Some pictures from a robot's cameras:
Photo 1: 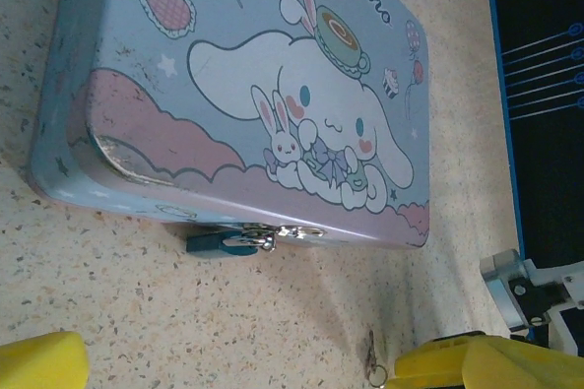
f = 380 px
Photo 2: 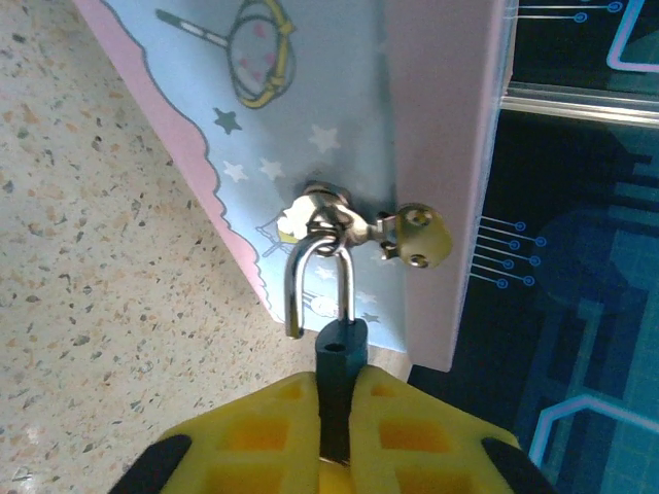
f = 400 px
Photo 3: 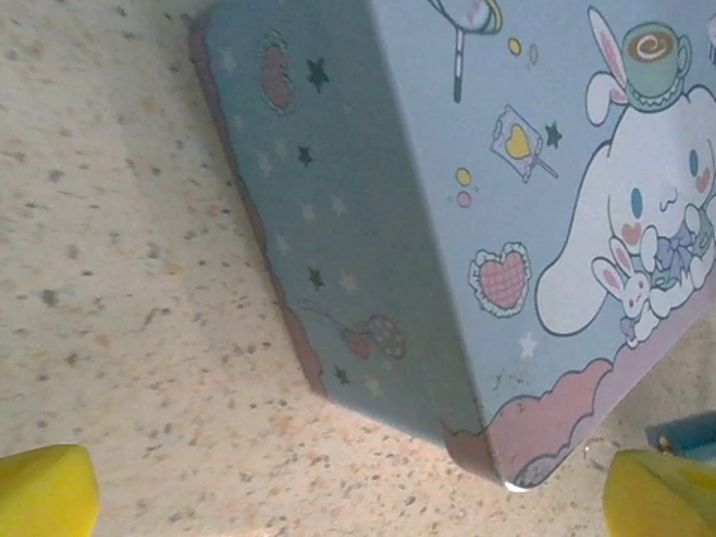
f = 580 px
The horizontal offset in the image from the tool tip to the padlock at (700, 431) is 12.2 cm to the right.
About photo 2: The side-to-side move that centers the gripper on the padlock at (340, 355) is 0.1 cm to the right.
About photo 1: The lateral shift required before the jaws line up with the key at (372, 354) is 7.4 cm to the right.
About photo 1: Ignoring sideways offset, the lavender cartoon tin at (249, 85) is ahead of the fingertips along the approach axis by 5.9 cm.
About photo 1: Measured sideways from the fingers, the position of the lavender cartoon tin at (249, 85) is 0.8 cm to the left.
